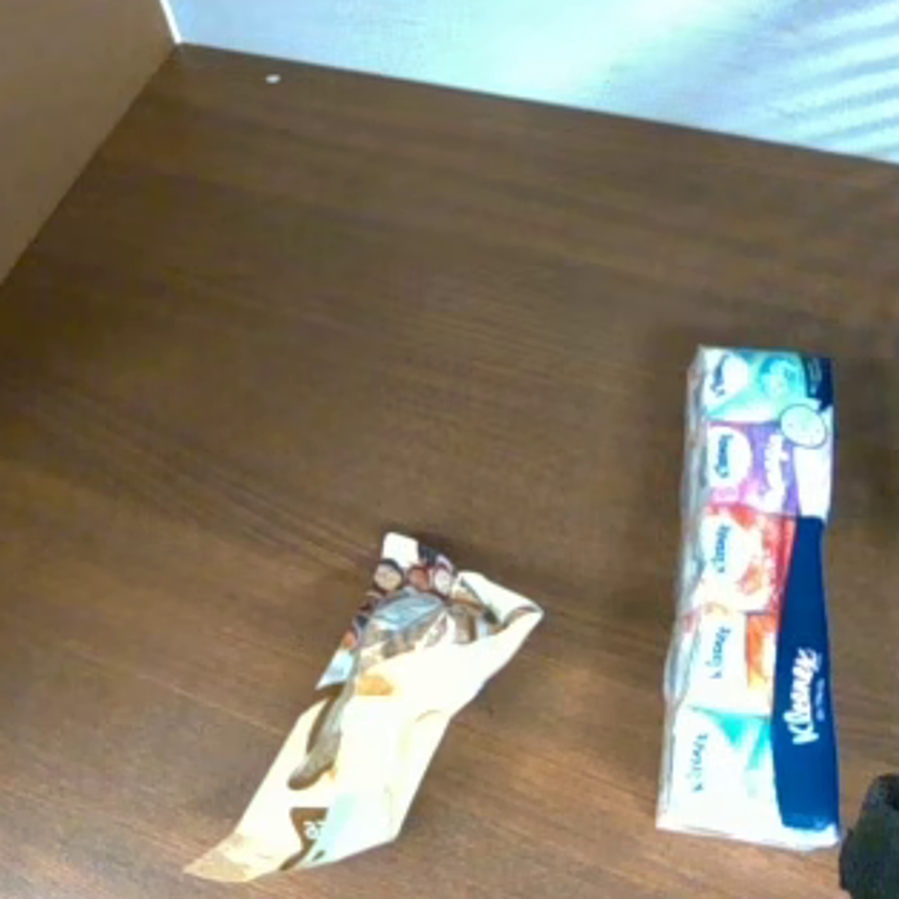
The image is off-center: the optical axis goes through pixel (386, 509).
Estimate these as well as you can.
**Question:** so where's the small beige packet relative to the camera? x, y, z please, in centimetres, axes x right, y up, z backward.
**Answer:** 2.9, -5.9, -48.0

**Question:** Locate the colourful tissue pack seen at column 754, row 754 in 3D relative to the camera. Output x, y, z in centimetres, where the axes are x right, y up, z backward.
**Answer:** 17.0, -11.3, -42.9

